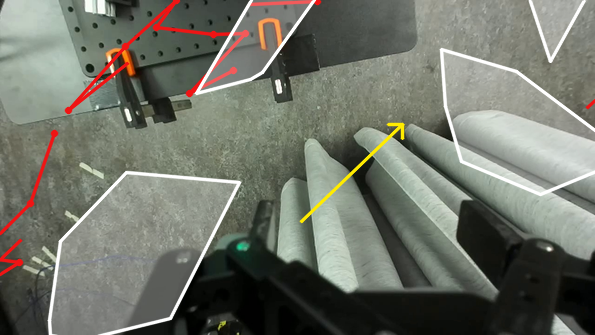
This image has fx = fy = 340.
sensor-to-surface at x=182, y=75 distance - 48.2 centimetres
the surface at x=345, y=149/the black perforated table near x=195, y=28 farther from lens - the surface at x=345, y=149
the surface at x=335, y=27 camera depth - 46.3 centimetres
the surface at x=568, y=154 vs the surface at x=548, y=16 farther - the surface at x=548, y=16
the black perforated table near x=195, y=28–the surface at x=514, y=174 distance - 77.4 centimetres
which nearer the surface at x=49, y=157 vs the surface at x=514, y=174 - the surface at x=514, y=174
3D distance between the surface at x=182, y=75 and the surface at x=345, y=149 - 113.8 centimetres
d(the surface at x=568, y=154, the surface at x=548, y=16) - 81.4 centimetres
